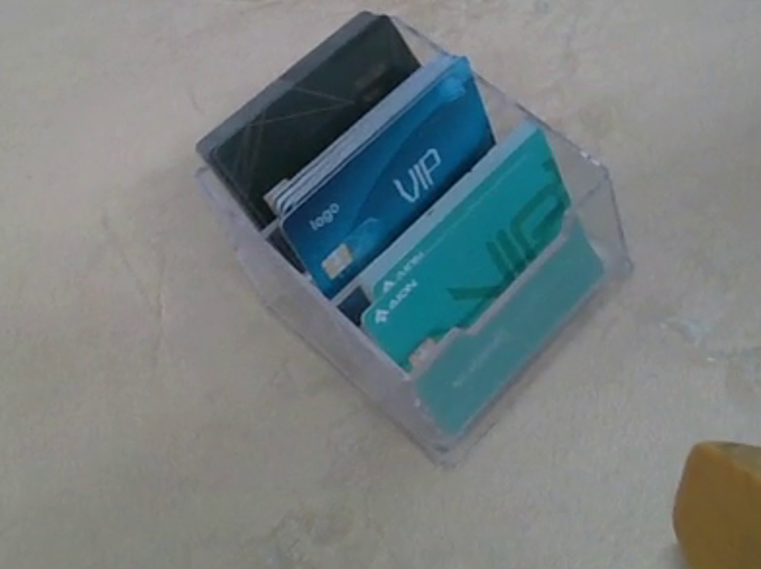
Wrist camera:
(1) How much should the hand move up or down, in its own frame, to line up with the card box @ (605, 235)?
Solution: Down by 0.052 m.
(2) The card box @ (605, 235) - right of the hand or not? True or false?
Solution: True.
